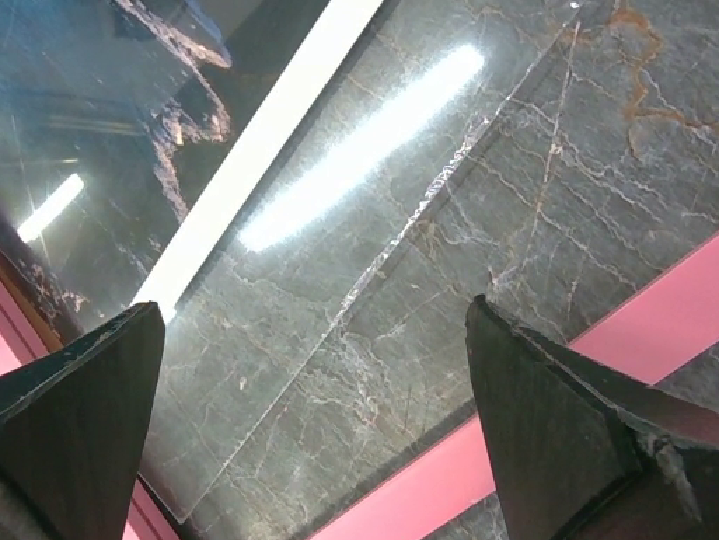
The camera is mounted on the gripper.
Input: Can you measure the spot at (x=88, y=18) to the spot at (x=627, y=537)? (in mm)
Output: 257 millimetres
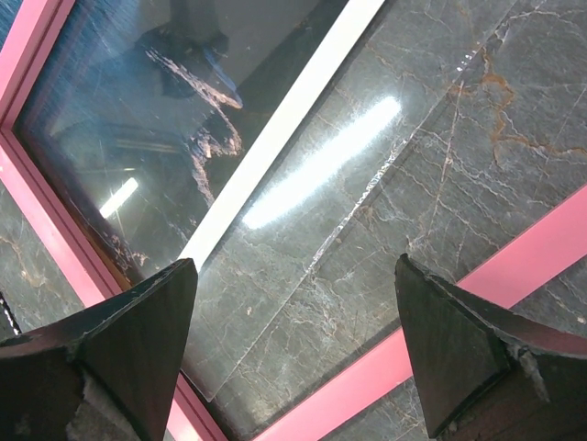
Input: Can you measure the spot at (x=134, y=243) to the spot at (x=152, y=28)? (in mm)
Output: 143 millimetres
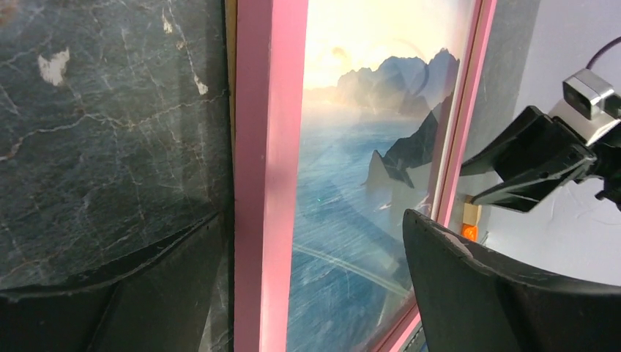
Input: Can you measure the spot at (x=383, y=258) to the spot at (x=214, y=273)? (in mm)
Output: 213 millimetres
